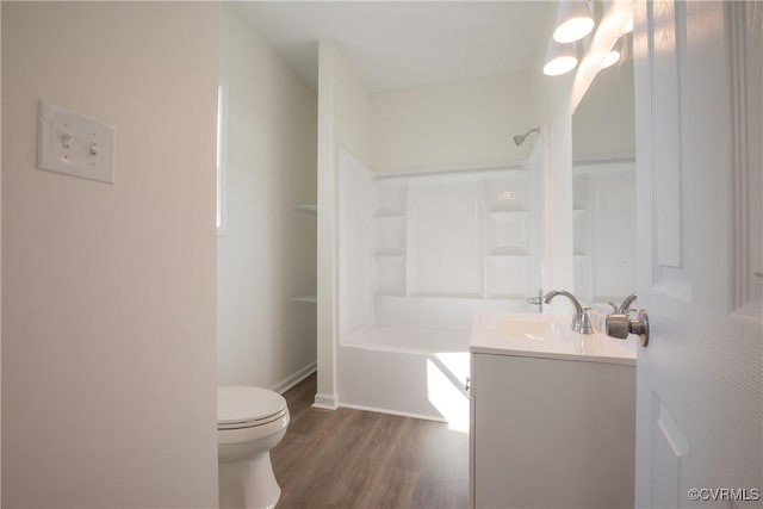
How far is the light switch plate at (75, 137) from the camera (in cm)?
55.0
